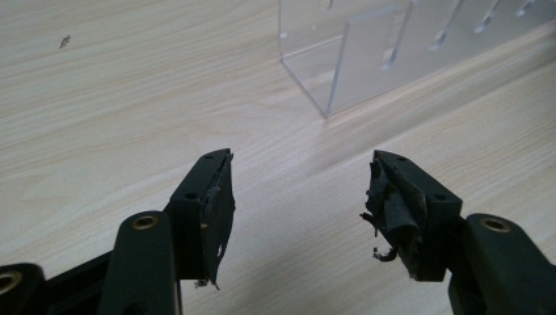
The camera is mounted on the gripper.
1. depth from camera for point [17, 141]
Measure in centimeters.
18.5 cm
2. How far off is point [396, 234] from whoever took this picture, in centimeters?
8.3 cm
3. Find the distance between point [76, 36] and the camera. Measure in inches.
9.6 in
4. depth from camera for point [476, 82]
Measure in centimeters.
21.7 cm
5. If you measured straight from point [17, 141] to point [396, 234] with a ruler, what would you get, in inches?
9.1 in
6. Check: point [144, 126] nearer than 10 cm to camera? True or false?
false
